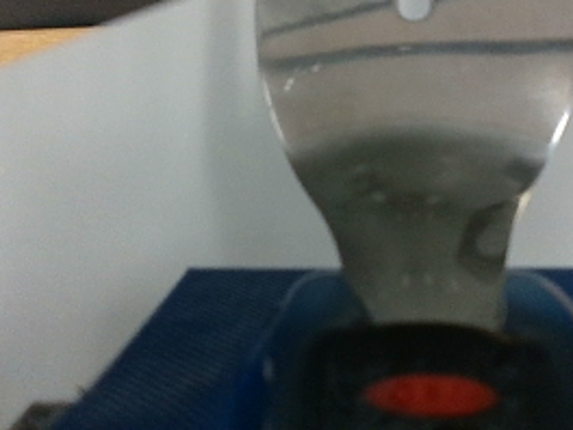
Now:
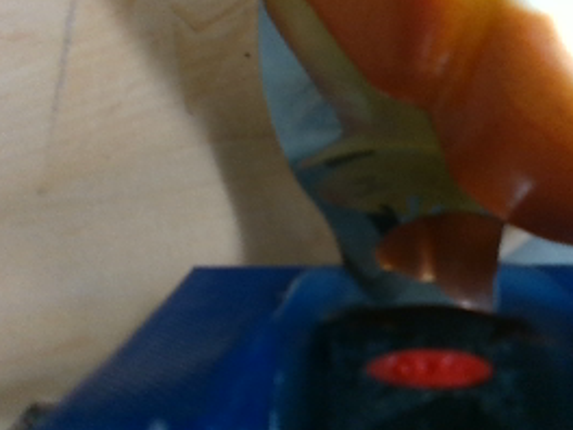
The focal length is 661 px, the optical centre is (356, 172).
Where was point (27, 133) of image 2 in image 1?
out of view
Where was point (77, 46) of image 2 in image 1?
out of view
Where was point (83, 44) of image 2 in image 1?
out of view
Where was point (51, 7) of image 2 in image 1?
out of view
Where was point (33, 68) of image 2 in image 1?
out of view
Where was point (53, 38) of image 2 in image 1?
out of view
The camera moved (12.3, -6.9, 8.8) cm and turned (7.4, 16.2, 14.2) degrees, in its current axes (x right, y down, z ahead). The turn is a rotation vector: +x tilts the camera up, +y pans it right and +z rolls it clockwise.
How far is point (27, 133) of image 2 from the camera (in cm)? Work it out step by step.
Same point in image 1: out of view, so can't triangulate
Estimated depth ≈ 11.4 cm
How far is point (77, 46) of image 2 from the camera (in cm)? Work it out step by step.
Same point in image 1: out of view, so can't triangulate
Estimated depth ≈ 12.3 cm
